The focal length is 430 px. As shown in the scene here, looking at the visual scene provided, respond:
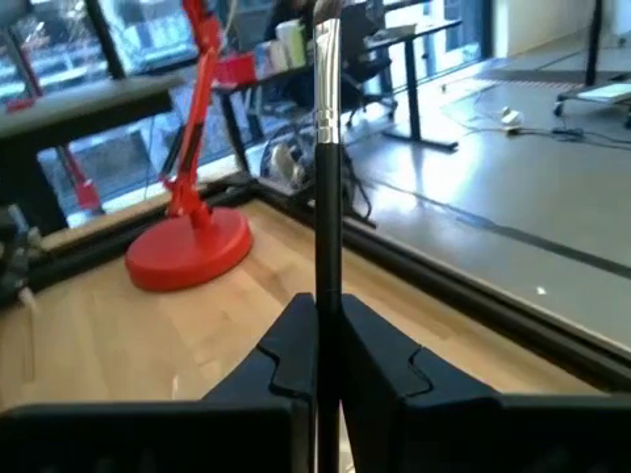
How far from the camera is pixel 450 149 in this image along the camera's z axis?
2.945 metres

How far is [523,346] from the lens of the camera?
29.5 cm

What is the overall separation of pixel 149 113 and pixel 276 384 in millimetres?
944

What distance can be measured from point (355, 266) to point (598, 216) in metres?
1.958

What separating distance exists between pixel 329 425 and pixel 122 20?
3661mm

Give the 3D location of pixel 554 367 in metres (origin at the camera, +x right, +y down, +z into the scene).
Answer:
(0.149, 0.082, 0.277)

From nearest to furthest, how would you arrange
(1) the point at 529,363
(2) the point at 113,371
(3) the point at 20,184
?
(1) the point at 529,363
(2) the point at 113,371
(3) the point at 20,184

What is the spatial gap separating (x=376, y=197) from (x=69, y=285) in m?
2.134

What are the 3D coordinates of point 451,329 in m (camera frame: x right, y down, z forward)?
(0.100, 0.069, 0.322)

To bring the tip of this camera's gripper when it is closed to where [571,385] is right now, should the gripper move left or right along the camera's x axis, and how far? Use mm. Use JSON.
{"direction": "right", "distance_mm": 149}

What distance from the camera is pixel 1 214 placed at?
25.0 centimetres

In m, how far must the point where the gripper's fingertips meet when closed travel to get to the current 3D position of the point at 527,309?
0.239

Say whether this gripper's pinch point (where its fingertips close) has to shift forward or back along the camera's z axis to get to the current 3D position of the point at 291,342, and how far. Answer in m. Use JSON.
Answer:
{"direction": "back", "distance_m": 0.034}

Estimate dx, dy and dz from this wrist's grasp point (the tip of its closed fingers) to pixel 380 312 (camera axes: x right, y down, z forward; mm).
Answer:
(49, 43, 242)

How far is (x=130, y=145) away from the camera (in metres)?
3.185

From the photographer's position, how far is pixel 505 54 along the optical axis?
13.706ft

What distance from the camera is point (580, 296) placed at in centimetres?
154.2

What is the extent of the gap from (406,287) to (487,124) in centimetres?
312.9

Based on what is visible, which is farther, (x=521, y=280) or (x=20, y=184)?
(x=521, y=280)

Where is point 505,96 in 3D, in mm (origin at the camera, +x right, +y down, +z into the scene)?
(1527, -1132, 3541)

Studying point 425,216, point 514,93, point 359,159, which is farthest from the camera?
point 514,93

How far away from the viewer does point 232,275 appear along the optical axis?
44.0 centimetres

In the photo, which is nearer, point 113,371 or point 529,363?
point 529,363

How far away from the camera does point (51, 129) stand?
30.80 inches

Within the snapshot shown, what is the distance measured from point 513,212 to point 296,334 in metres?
2.243

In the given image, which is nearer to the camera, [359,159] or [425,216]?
[425,216]

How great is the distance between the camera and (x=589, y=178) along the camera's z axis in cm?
227.9
